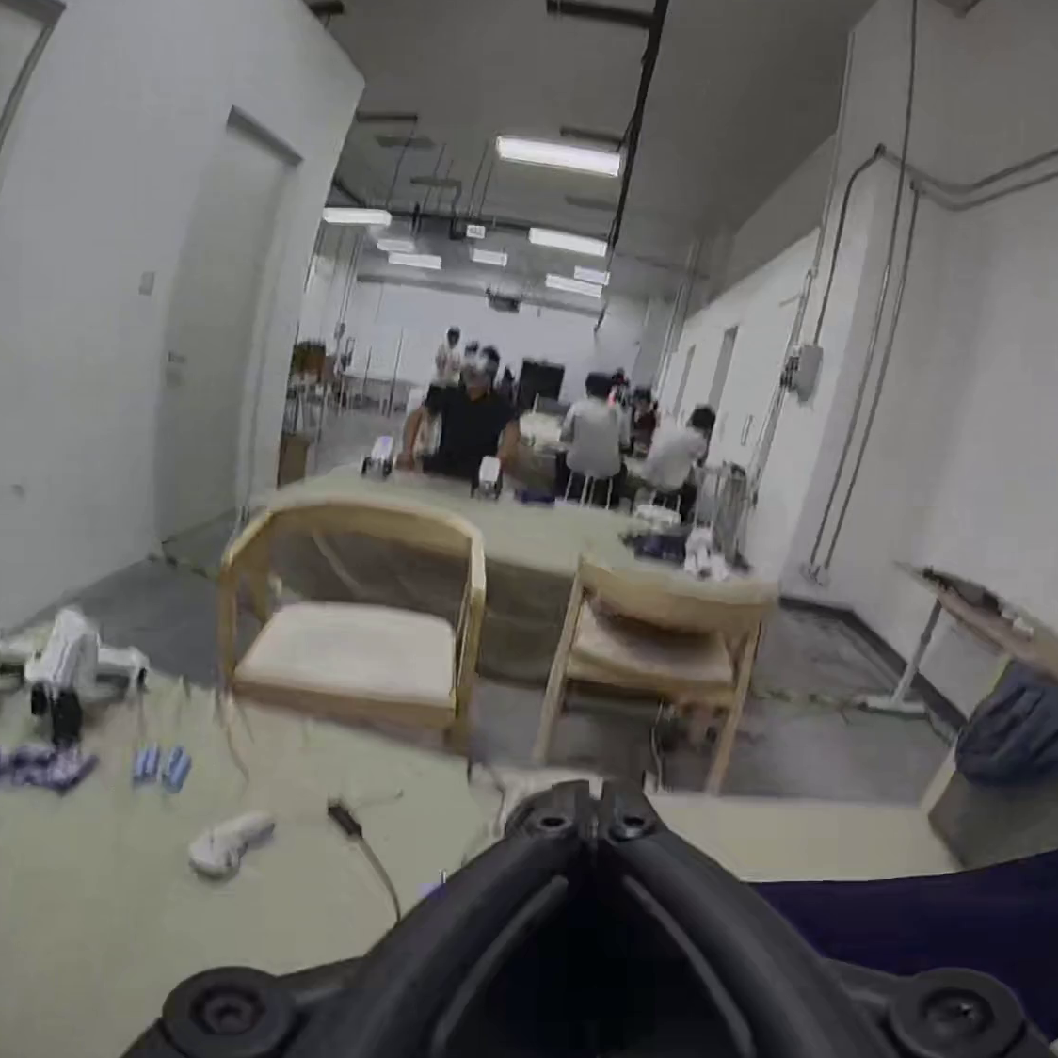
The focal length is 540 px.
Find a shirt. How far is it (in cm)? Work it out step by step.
Position in the image: (593, 428)
Endpoints: (590, 475), (592, 399)
Span in pixels = √((592 - 590)² + (475 - 399)²) = 76 px
True span ≈ 66.8 cm
Depth = focal length × true span / span in pixels = 540 × 66.8 / 76 = 474.6 cm
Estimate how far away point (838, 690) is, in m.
2.596
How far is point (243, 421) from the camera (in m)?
2.776
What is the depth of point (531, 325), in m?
6.446
